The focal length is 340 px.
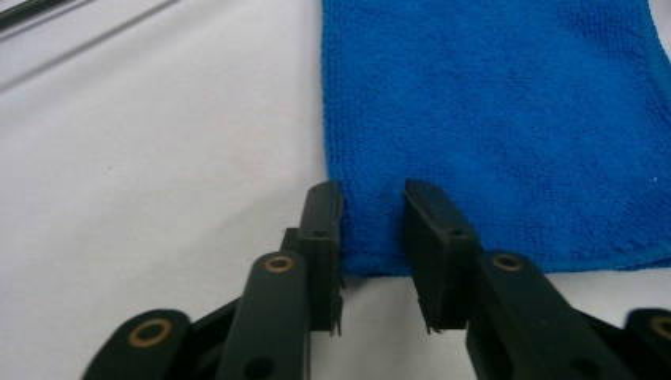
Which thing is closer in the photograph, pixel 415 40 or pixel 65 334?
pixel 65 334

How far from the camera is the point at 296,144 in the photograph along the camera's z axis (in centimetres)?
12.6

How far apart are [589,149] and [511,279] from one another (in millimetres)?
83

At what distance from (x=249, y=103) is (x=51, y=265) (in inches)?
3.15

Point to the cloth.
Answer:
(492, 119)

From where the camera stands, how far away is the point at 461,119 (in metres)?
0.118

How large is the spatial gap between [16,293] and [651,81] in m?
0.226

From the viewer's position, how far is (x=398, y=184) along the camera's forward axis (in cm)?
10.3

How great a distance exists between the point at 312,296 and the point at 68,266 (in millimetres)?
78

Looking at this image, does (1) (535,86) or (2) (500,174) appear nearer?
(2) (500,174)

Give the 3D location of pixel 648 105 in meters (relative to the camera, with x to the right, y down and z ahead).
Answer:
(0.117, -0.032, 0.128)

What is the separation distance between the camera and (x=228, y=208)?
0.371ft

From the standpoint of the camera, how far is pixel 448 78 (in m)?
0.127

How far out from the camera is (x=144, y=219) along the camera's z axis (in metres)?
0.108

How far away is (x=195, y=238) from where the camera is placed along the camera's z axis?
0.108 meters

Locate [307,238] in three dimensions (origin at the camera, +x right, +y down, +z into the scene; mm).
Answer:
(-6, 10, 70)

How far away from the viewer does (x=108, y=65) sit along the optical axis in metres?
0.127

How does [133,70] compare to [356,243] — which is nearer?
[356,243]
